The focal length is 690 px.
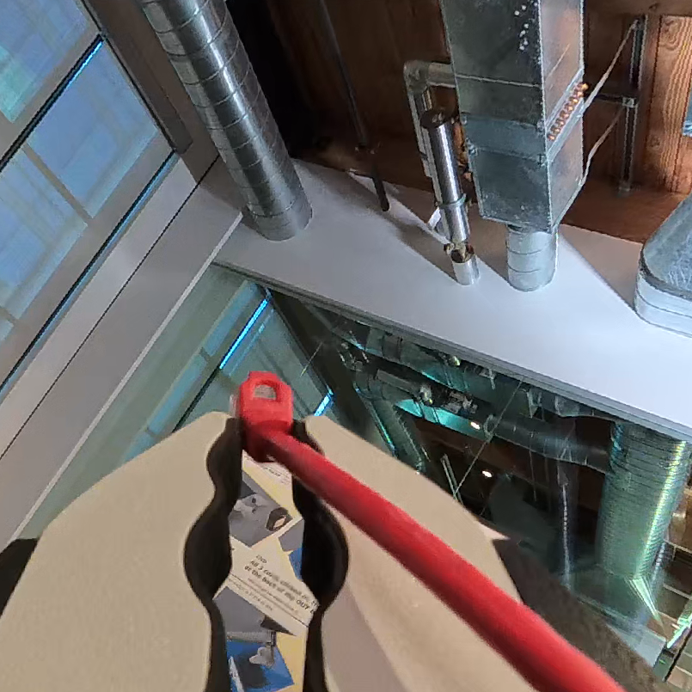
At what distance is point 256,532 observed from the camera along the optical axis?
57.9 centimetres

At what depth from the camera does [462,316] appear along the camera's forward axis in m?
3.35

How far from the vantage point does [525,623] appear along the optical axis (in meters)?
0.07

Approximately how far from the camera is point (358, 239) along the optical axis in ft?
12.41

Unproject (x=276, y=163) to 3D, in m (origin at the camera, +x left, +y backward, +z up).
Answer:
(0.373, -3.590, 0.861)

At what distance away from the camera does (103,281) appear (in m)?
3.79

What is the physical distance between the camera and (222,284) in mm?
4129

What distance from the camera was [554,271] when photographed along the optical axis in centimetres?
329.6

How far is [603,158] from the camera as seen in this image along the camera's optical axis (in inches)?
136.21

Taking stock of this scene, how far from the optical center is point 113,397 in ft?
11.50
